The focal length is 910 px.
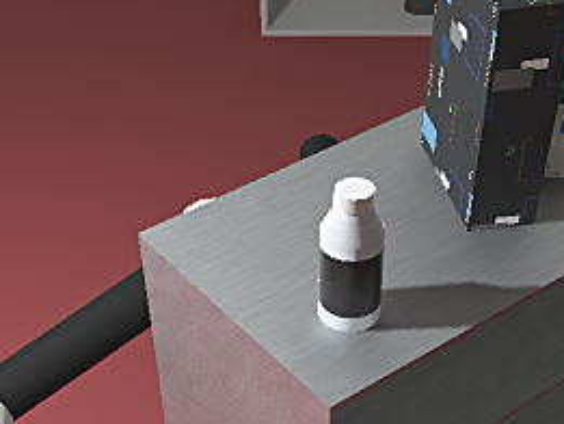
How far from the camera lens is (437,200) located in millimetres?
919

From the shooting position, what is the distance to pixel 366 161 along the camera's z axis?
0.980m

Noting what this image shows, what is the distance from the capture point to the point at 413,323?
0.773 metres

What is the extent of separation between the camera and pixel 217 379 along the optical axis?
85.8cm

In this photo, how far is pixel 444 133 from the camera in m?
0.921

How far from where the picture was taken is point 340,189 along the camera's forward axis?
2.342 ft

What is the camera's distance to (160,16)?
2.845 metres

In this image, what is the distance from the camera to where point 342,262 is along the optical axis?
72.5 centimetres
